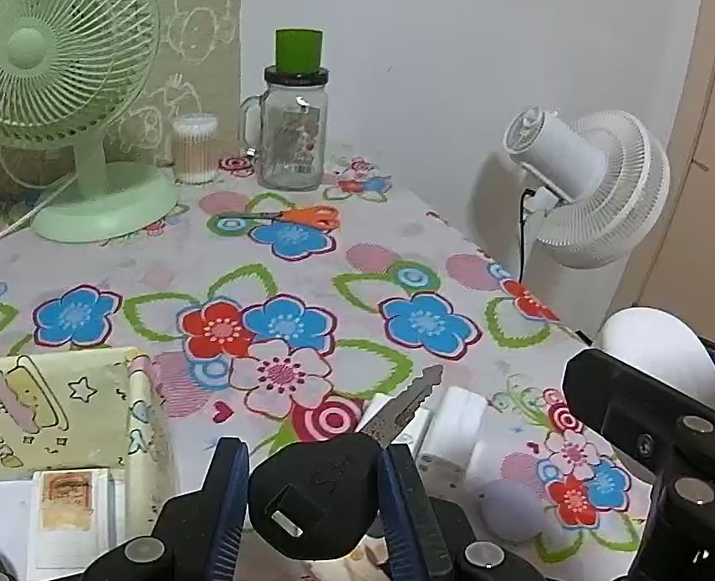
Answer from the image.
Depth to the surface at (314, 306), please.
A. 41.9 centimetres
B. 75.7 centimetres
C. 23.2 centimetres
A. 41.9 centimetres
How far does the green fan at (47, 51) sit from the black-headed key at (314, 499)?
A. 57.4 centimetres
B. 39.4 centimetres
B. 39.4 centimetres
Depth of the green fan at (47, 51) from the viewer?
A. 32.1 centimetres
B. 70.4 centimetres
A. 32.1 centimetres
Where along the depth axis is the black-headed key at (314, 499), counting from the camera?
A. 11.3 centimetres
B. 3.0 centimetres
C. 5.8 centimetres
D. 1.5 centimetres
A. 11.3 centimetres
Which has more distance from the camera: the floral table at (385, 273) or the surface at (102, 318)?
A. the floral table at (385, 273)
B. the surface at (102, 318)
A. the floral table at (385, 273)
